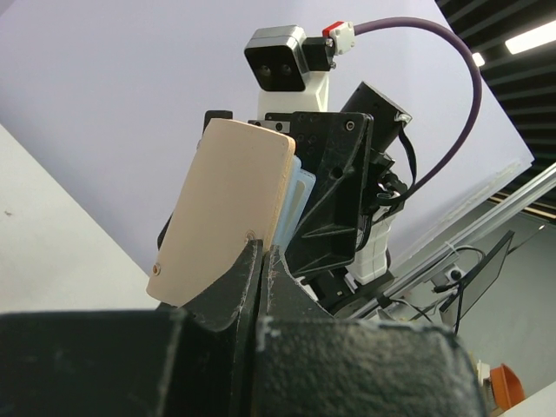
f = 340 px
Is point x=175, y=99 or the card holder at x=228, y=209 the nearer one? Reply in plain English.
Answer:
The card holder at x=228, y=209, I think.
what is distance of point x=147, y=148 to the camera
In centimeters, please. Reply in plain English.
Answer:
It's roughly 79.0 cm from the lens.
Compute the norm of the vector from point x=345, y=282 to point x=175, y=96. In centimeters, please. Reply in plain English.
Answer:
Close to 55.0 cm.
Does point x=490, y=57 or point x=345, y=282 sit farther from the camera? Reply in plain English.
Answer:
Point x=490, y=57 is the farther one.
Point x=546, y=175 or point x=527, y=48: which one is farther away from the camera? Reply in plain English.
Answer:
I think point x=527, y=48.
